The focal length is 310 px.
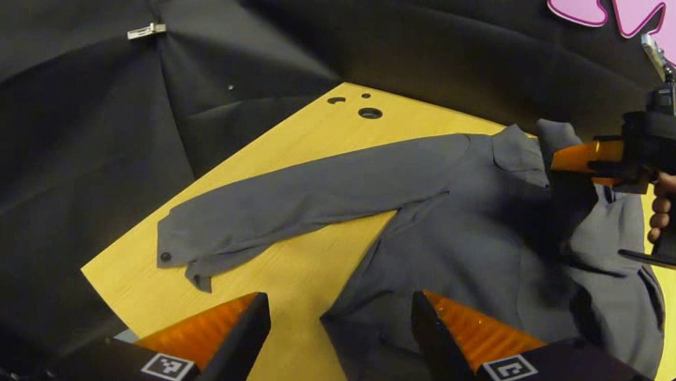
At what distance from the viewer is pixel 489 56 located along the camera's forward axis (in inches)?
19.73

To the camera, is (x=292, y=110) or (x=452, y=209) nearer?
(x=452, y=209)

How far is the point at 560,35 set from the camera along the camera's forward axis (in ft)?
1.225

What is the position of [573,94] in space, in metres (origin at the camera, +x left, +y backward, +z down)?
(-0.501, -0.459, -0.217)

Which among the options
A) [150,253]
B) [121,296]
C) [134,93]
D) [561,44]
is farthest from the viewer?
[134,93]

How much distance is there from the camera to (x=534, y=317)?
0.915ft

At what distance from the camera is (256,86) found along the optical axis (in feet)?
2.500

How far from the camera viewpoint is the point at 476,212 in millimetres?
435

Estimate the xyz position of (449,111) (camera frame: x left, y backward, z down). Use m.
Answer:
(-0.278, -0.684, -0.220)

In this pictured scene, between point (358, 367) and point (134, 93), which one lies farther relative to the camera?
point (134, 93)

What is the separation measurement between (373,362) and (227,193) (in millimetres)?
319

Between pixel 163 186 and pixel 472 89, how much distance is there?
0.847 metres

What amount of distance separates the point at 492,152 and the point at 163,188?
83.6 cm

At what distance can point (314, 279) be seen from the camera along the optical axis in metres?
0.332

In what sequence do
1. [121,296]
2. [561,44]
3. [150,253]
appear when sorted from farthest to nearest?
[561,44]
[150,253]
[121,296]

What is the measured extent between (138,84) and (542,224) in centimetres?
93.8

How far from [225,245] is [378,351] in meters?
0.230

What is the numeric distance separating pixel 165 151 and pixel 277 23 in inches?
19.37

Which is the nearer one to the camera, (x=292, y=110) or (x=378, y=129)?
(x=378, y=129)

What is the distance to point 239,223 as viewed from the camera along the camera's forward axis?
384 millimetres

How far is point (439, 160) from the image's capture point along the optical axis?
1.725 feet

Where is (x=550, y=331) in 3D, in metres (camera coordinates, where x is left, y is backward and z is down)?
(-0.253, -0.257, 0.203)

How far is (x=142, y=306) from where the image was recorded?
280 millimetres
